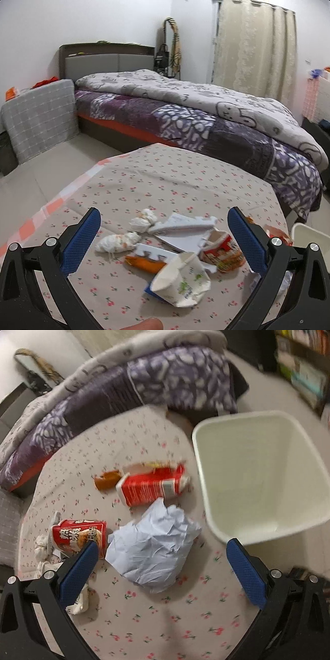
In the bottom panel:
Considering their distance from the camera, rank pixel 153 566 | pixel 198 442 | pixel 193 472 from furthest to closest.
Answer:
pixel 198 442 → pixel 193 472 → pixel 153 566

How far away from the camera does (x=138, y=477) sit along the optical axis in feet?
0.70

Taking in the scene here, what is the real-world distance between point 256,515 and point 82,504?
41.2 cm

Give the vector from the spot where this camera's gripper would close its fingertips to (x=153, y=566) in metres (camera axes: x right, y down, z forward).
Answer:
(-0.011, 0.029, 0.010)

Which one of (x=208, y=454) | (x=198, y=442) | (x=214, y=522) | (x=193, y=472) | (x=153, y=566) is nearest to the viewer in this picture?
(x=153, y=566)

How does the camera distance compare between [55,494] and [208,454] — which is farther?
[55,494]

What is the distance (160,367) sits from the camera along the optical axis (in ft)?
1.01

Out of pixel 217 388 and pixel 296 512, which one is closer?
pixel 296 512

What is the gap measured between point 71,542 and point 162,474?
155 millimetres

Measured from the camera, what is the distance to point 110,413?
412mm

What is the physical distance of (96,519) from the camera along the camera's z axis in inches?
10.08

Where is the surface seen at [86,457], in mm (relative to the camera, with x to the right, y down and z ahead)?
(-187, -91, 335)

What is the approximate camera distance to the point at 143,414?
13.23 inches

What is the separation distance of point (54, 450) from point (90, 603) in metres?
0.61

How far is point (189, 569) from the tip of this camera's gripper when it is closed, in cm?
7.5

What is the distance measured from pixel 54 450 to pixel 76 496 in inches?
15.95

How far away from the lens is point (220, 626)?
12.7 cm

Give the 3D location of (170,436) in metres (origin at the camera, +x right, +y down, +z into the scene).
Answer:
(0.011, -0.109, 0.279)

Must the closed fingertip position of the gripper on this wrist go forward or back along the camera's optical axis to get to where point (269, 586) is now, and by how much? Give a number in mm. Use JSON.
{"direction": "back", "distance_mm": 71}

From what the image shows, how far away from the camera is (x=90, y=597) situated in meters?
0.20

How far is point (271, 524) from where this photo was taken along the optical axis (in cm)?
35.9

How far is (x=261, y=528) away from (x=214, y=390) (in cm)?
39.1

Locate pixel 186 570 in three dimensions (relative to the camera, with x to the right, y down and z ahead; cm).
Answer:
(2.6, 9.2, 17.5)

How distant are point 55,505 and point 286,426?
0.55 m

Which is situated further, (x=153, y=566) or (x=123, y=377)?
(x=123, y=377)

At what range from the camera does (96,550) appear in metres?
0.10

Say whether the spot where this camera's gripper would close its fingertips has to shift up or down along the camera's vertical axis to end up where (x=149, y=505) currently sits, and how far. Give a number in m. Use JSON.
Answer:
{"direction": "up", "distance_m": 0.024}
